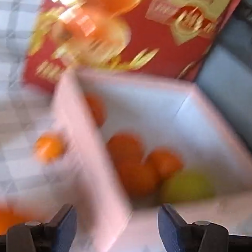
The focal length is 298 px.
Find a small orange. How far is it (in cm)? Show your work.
Location: (49, 147)
Edges: (34, 152), (66, 142)
Size in the image = sqrt((66 - 34)^2 + (152 - 142)^2) = 34 px
Real size: about 3.5 cm
Distance = focal length * real size / size in the image = 298 * 3.5 / 34 = 30.7 cm
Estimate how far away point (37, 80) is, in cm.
37.5
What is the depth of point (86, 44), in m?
0.337
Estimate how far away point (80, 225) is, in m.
0.265
